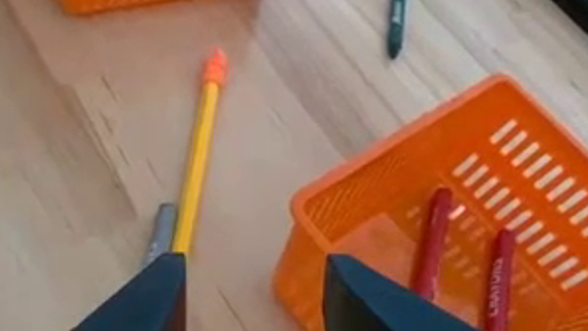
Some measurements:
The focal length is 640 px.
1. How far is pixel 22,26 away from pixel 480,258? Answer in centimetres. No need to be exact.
24 centimetres.
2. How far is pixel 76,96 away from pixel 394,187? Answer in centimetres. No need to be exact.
15 centimetres.
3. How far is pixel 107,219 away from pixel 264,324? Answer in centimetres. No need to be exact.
7 centimetres.
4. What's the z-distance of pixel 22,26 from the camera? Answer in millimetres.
281 millimetres.
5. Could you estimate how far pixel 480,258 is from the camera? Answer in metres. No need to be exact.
0.31 metres.
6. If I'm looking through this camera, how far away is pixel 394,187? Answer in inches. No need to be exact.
12 inches.
